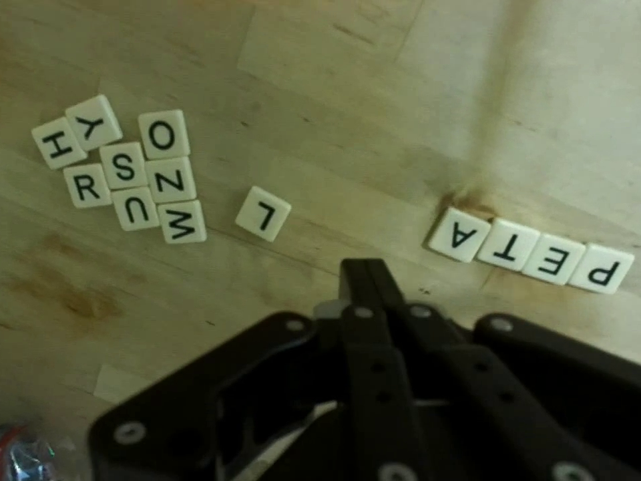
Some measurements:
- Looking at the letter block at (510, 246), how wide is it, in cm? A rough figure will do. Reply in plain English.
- Measured across, the letter block at (510, 246) comes to 2 cm.
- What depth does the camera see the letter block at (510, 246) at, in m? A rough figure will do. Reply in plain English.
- Seen from the camera, the letter block at (510, 246) lies at a depth of 0.20 m.
